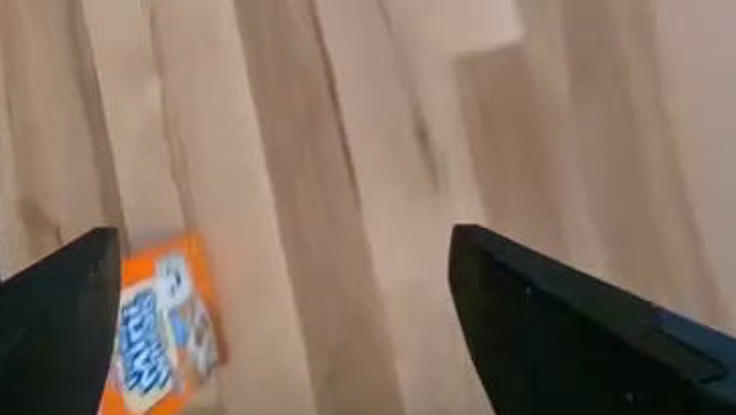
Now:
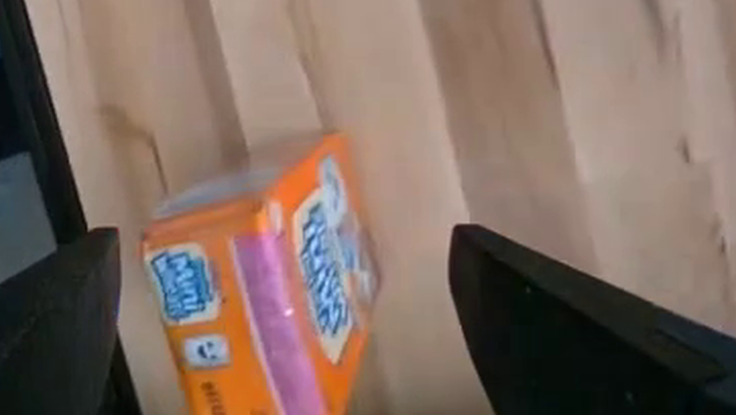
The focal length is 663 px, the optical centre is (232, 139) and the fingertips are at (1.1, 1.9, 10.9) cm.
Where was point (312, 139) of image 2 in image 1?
[171, 235]
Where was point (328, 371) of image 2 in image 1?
out of view
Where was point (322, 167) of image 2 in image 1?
[160, 261]
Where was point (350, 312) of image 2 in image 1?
[172, 378]
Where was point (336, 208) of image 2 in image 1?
[173, 294]
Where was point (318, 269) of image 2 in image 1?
[135, 341]
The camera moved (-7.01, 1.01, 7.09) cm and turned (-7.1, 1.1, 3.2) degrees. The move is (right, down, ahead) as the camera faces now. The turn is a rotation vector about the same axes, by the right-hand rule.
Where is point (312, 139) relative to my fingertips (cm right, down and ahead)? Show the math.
Same point in image 1: (171, 235)
Lens distortion: small
Without the rotation = (171, 235) rotated by (7.1, -1.1, -3.2) degrees = (162, 156)
Shift in x = 162 - 312 = -150 px
Pixels from centre = 162 - 232 = -70 px
Depth = (focal length * move right - pixels from centre * move ahead) / shift = (663 * (-7.01) - (-70) * 7.09) / (-150) = (-4647.63 - (-496.3)) / (-150) = -4151.33 / (-150) = 27.7 cm
Right of the camera = (x - centre x) * depth / focal length = (312 - 232) * 27.7 / 663 = 3.3 cm
Down from the camera = (y - centre y) * depth / focal length = (139 - 139) * 27.7 / 663 = 0.0 cm
Offset = (right, down, depth) - fingertips = (3.3, 0.0, 27.7) - (1.1, 1.9, 10.9) = (2.2, -1.9, 16.8) cm
If I closed now, would that point be between the fingertips? no
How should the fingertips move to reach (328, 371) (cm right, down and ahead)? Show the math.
Same point in image 1: out of view, so can't triangulate
Depth by eye ~ 19.7 cm
Right of the camera = (x - centre x) * depth / focal length = (328 - 232) * 19.7 / 663 = 2.9 cm
Down from the camera = (y - centre y) * depth / focal length = (371 - 139) * 19.7 / 663 = 6.9 cm
Offset = (right, down, depth) - fingertips = (2.9, 6.9, 19.7) - (1.1, 1.9, 10.9) = (1.8, 5.0, 8.8) cm
If I closed now, would that point be between the fingertips? no
